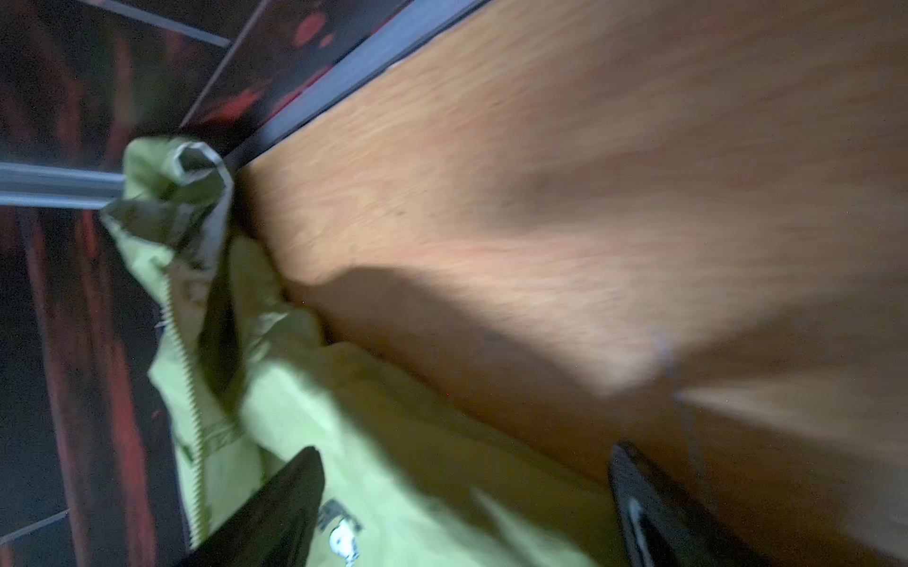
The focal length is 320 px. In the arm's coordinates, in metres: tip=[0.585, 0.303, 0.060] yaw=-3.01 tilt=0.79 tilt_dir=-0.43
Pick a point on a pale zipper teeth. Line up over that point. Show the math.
Pale zipper teeth: pixel (200, 524)
Where the gripper would land: (532, 404)
Offset right in the image ~ -0.021 m
Offset up in the image ~ 0.007 m, after correcting for the viewing angle (in raw pixels, the point is below the landing spot)
Image right, in the arm's axes = (cos(yaw), sin(yaw)) = (cos(-3.01), sin(-3.01)) = (-0.991, -0.131)
Image up, in the arm's axes = (-sin(yaw), cos(yaw)) = (0.131, -0.991)
Move = offset right * image right + offset up * image up = -0.021 * (-0.991, -0.131) + 0.007 * (0.131, -0.991) = (0.022, -0.004) m
New position = tip + move = (0.585, 0.303) + (0.022, -0.004) = (0.607, 0.299) m
Distance to move = sqrt(0.022**2 + (-0.004)**2) = 0.022 m
Lined up before the move (within 0.02 m)? 0.022 >= 0.02, so no
